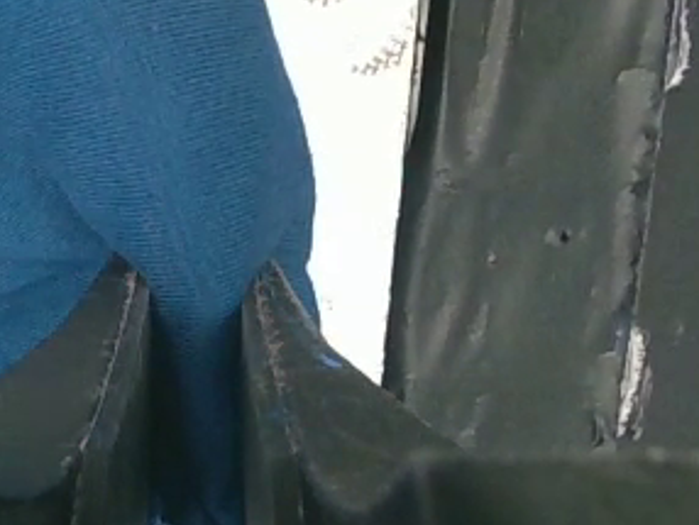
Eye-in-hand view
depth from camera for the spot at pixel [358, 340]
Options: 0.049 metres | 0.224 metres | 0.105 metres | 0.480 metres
0.224 metres
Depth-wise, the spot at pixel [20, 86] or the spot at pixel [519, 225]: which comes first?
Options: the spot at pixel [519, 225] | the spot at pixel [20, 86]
the spot at pixel [20, 86]
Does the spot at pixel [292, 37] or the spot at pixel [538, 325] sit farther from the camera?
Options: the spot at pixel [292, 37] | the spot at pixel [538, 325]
the spot at pixel [538, 325]
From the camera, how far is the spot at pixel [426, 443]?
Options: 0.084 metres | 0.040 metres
0.084 metres
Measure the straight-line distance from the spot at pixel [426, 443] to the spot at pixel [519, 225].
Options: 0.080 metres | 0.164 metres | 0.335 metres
0.164 metres
